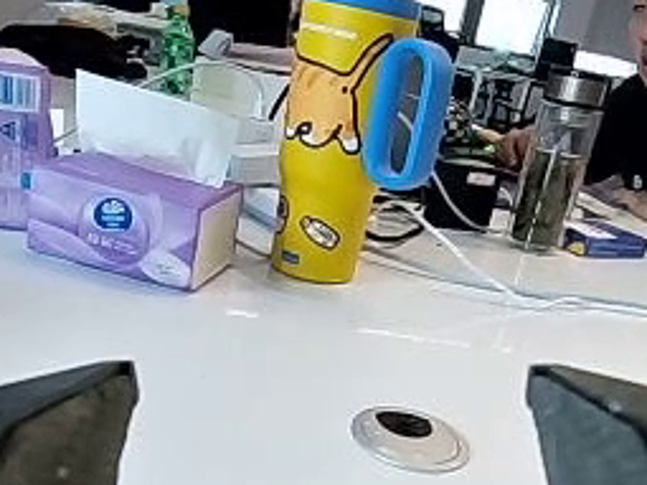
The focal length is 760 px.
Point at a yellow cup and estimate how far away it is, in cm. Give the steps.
Position in the image: (353, 41)
Edges: (288, 126), (436, 150)
Size in pixels = sqrt((436 - 288)**2 + (150 - 126)**2) = 150 px
True size ~ 10.9 cm
Depth = focal length * true size / size in pixels = 760 * 10.9 / 150 = 55.2 cm
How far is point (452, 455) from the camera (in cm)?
35.8
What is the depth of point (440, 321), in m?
0.546
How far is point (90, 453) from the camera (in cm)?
8.6
